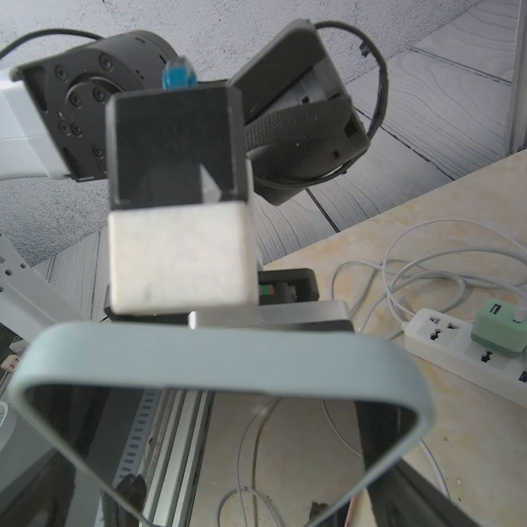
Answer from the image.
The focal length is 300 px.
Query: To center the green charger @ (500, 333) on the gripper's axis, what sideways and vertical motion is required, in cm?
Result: The sideways and vertical offset from the gripper's axis to the green charger @ (500, 333) is 26.8 centimetres to the right and 8.4 centimetres down.
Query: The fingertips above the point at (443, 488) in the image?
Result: Yes.
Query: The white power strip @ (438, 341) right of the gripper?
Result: Yes
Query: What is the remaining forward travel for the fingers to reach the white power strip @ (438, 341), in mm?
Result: Along the tool axis, the white power strip @ (438, 341) sits beyond the tool tip by 211 millimetres.
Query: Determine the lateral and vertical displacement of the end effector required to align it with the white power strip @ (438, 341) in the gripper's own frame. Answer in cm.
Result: To line the gripper up with the white power strip @ (438, 341) in its own frame, it should move 24.5 centimetres to the right and 12.2 centimetres down.
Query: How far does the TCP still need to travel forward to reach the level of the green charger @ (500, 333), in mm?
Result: Depth-wise, along the approach, the green charger @ (500, 333) lies in front of the fingers by 174 millimetres.
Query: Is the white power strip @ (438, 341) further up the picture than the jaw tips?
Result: Yes.
